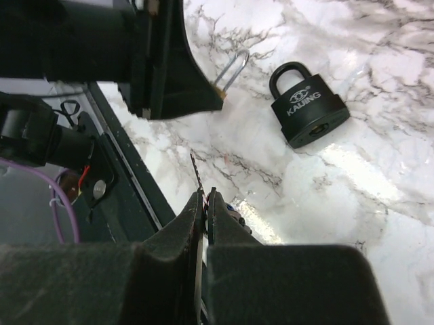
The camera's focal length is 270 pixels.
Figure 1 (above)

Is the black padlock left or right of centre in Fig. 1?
right
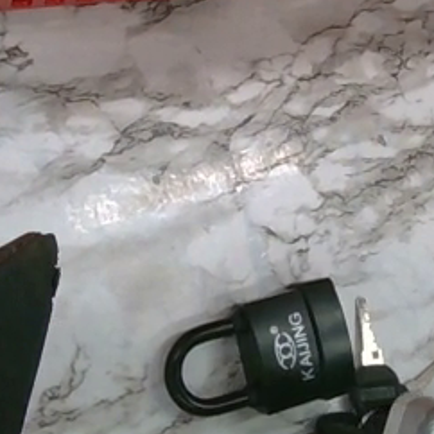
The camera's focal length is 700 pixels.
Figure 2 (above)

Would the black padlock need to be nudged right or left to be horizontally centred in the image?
left
